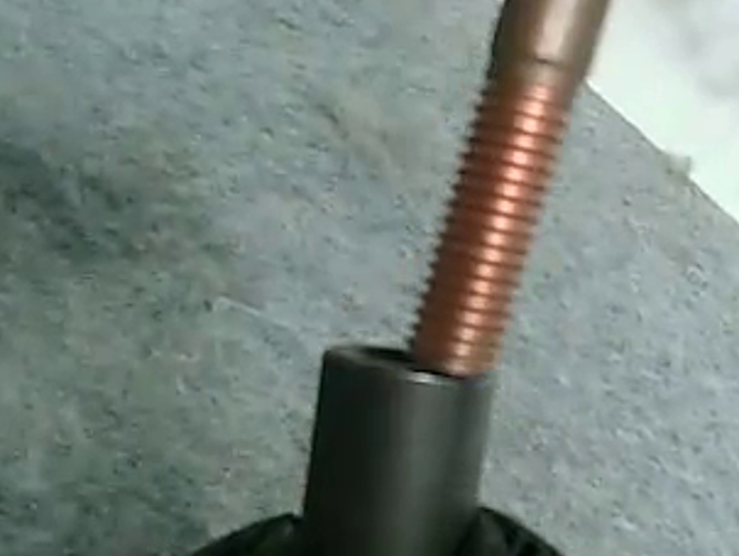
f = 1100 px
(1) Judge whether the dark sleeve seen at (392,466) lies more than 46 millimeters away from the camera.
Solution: yes
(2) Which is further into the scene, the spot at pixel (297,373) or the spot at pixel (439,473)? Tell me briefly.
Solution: The spot at pixel (297,373), I'd say.
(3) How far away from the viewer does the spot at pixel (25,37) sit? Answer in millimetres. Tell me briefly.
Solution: 332 millimeters, roughly.
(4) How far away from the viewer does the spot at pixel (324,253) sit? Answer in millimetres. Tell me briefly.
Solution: Approximately 321 millimeters.
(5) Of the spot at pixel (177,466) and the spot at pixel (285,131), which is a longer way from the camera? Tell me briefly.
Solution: The spot at pixel (285,131).
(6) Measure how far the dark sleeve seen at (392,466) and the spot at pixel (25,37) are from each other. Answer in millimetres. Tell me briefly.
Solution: 260 millimeters
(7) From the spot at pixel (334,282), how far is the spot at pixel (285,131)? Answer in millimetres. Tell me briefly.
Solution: Around 71 millimeters.
